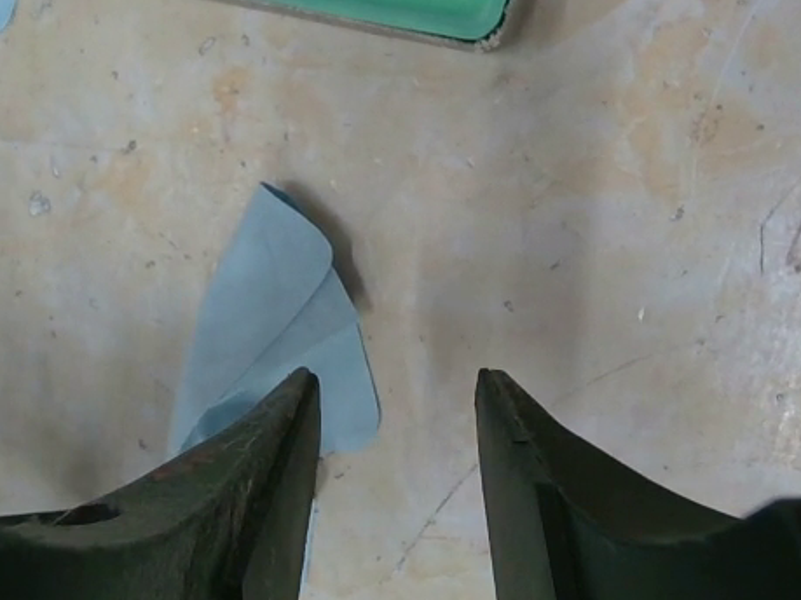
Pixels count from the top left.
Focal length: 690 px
Query: Does the light blue cloth at x=276, y=316 lie on the left-hand or right-hand side of the gripper?
Result: left
Query: How far forward of the tool tip is the light blue cloth at x=276, y=316, along the tool axis (mm)?
Result: 47
